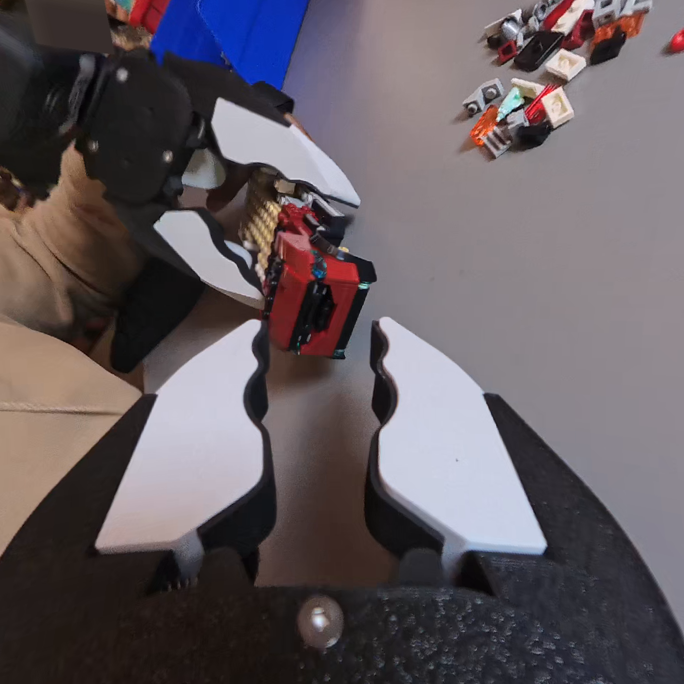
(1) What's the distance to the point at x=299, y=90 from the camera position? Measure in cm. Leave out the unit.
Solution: 38.2
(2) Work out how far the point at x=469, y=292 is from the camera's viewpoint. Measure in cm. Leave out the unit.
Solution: 17.4
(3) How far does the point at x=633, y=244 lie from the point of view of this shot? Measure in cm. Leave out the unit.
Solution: 13.9
